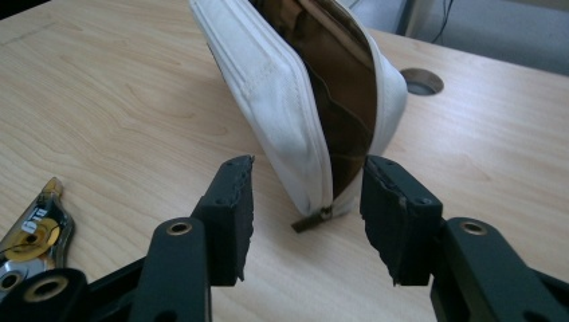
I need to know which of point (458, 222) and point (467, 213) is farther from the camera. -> point (467, 213)
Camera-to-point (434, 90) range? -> 31.0 centimeters
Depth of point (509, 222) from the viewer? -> 20.7 centimeters
